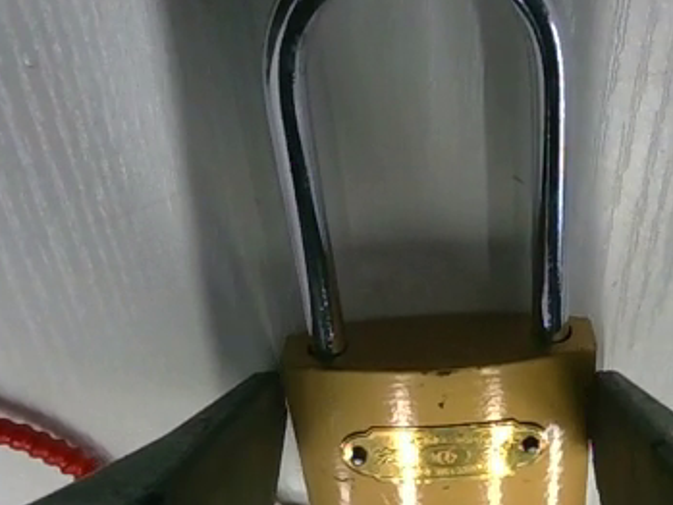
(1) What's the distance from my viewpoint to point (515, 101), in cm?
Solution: The camera is 11.8 cm from point (515, 101).
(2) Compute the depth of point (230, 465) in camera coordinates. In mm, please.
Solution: Point (230, 465) sits about 109 mm away.
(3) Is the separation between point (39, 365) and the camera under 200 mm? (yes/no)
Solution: yes
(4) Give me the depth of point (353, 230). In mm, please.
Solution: 132 mm.
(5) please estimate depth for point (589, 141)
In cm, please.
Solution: 12.0 cm, roughly.
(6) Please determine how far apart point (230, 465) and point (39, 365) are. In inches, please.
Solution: Around 2.5 in, point to point.
